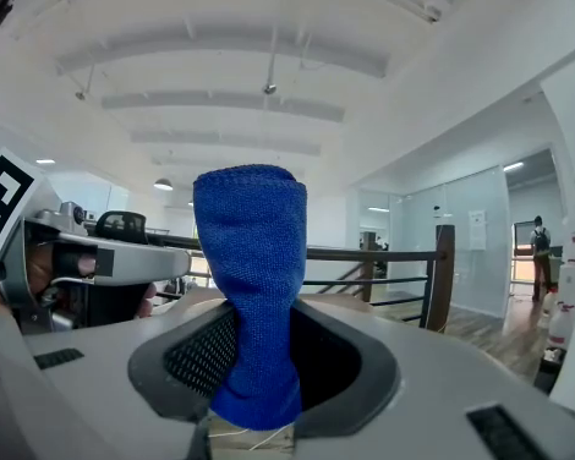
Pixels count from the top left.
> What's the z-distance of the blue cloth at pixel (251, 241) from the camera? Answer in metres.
~0.09 metres.
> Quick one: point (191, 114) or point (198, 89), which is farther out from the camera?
Point (191, 114).
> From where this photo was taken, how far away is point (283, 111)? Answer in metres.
~3.29 metres.
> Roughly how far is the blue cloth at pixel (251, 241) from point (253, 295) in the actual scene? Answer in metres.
~0.03 metres.
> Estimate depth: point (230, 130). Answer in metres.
~3.97 metres.
